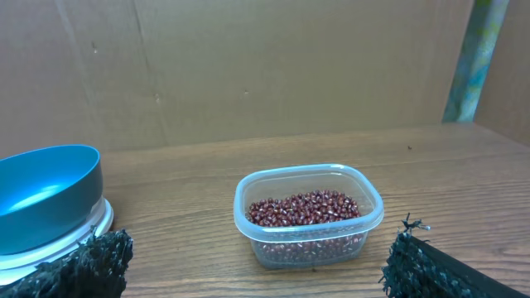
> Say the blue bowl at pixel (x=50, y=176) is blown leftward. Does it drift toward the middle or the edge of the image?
The edge.
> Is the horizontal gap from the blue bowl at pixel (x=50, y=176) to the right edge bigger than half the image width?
Yes.
